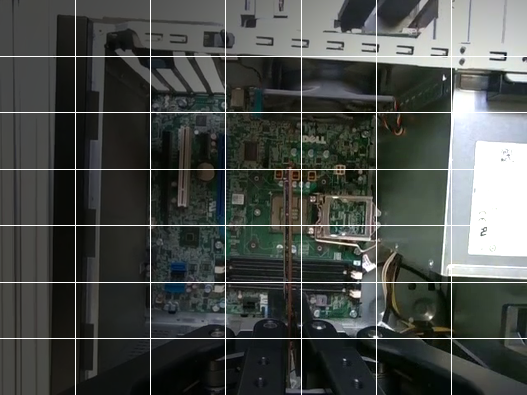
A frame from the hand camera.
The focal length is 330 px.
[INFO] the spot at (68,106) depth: 20.4 centimeters
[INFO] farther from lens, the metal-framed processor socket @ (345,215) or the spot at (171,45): the metal-framed processor socket @ (345,215)
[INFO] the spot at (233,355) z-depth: 10.5 centimeters
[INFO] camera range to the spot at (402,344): 10.2 centimeters
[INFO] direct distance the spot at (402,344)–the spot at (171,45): 20.0 centimeters
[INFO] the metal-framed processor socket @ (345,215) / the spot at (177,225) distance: 19.0 centimeters
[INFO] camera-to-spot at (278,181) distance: 35.7 centimeters
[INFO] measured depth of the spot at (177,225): 36.5 centimeters
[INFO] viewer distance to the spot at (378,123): 36.3 centimeters
